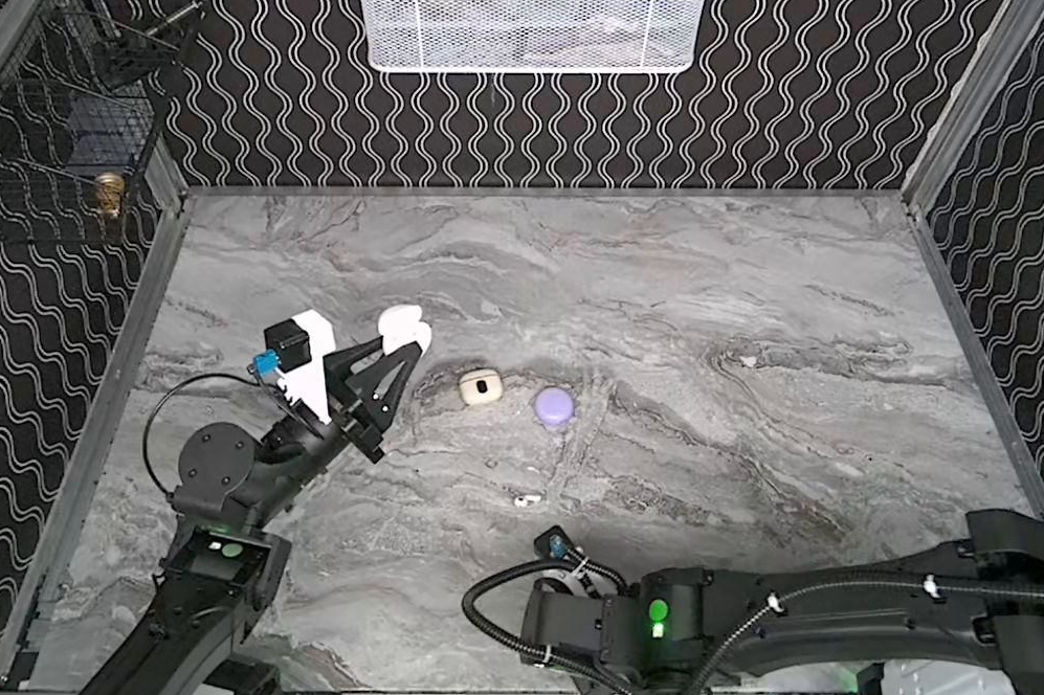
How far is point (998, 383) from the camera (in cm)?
107.1
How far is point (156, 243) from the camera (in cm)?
122.8
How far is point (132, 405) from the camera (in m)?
1.003
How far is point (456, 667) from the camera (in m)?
0.808
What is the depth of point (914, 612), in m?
0.463
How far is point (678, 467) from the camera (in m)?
0.947
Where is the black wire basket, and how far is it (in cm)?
(53, 133), 95.5 cm
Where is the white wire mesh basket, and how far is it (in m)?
(459, 6), 1.038 m
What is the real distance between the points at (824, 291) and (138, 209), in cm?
102.2
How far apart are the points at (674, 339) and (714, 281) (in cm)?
12.4
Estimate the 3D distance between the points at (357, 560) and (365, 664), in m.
0.109
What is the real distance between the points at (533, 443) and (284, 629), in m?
0.346
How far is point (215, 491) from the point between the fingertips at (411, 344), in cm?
21.8
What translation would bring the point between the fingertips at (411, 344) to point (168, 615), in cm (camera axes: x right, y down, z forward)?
-15.5, 18.1, -16.1
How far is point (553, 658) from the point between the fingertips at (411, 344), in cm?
28.9
